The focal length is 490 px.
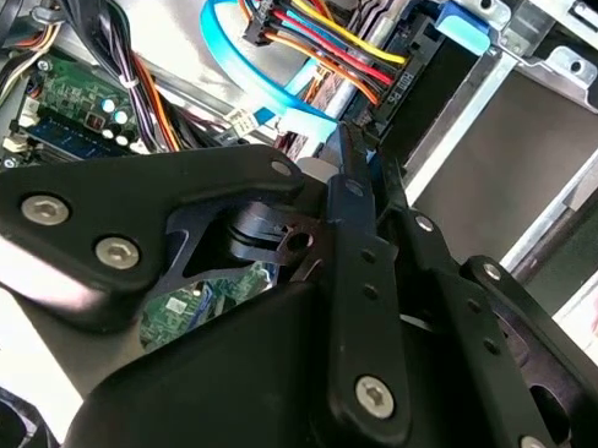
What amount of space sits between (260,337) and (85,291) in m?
0.026

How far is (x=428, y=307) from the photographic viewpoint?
0.313ft

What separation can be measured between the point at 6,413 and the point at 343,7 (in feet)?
1.126

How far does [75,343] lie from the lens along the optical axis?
0.068 meters

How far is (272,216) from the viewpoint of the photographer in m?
0.107

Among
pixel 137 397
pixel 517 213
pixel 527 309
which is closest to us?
pixel 137 397

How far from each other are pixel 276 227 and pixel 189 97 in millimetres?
227

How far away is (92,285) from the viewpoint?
6.6cm

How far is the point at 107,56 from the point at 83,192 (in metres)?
0.182

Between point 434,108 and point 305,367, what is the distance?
4.50 inches

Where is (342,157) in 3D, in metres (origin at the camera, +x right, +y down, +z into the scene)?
(0.012, -0.018, 0.130)

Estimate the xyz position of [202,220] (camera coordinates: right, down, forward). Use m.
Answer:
(-0.019, -0.001, 0.096)

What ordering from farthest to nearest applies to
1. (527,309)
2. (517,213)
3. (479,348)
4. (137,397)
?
(517,213)
(527,309)
(479,348)
(137,397)

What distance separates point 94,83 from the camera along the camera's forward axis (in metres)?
0.296

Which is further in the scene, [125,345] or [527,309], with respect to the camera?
[527,309]

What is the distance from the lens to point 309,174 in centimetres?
12.3

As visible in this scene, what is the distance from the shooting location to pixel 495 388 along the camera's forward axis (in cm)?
7.3

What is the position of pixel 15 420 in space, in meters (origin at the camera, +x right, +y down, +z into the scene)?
(-0.190, 0.131, 0.341)

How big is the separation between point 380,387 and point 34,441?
35.2 centimetres

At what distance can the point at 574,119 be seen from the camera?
190 millimetres

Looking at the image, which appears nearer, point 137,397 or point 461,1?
point 137,397

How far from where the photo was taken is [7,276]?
0.226ft

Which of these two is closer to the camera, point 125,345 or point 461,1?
point 125,345
